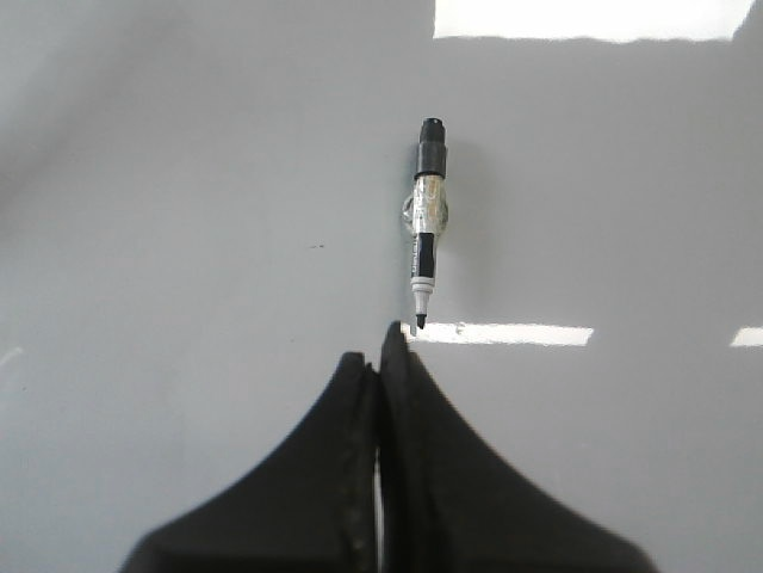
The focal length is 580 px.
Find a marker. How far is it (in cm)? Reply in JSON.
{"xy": [427, 208], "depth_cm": 36.3}
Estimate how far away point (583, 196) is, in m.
0.39
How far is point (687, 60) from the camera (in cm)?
41.8
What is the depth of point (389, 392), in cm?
11.0
